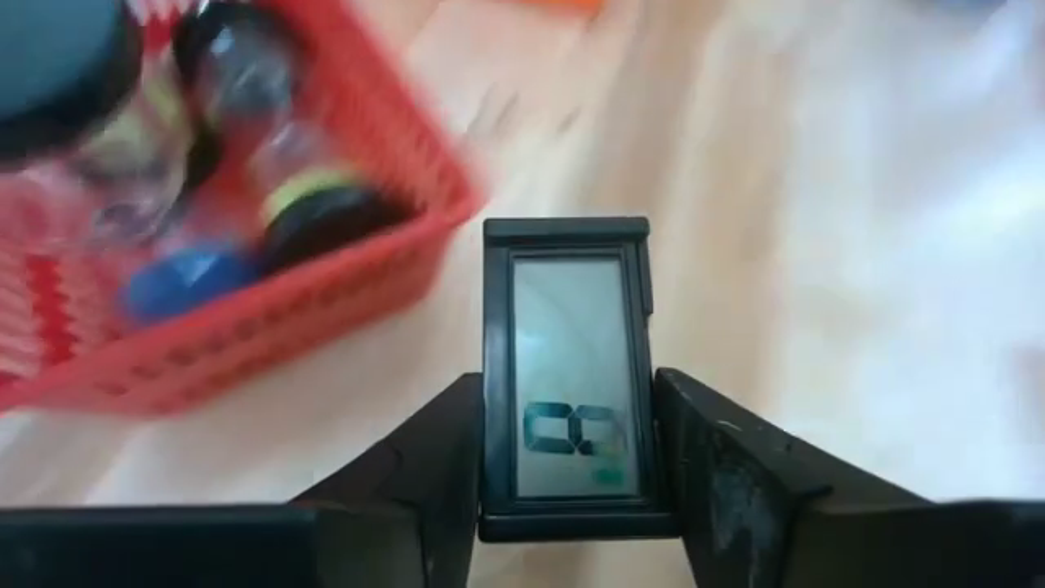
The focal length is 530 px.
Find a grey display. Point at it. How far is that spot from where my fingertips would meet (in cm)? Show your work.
Where the fingertips would meet: pixel (575, 391), depth ≈ 11.0 cm
Grey display: pixel (575, 422), depth ≈ 9.5 cm
Forward = object depth − fingertip depth = 9.5 − 11.0 = -1.5 cm
Right of the fingertips ≈ -0.1 cm
Down from the fingertips ≈ 0.3 cm
Distance = √(forward² + right² + down²) = √((-1.5)² + (-0.1)² + 0.3²) = 1.5 cm
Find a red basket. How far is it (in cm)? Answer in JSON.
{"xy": [74, 368], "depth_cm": 10.0}
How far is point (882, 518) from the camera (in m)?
0.046
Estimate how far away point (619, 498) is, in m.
0.090
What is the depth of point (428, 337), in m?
0.167
